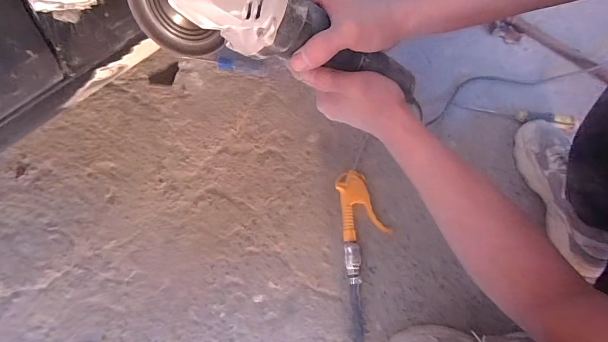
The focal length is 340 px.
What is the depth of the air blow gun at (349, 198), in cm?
57.5
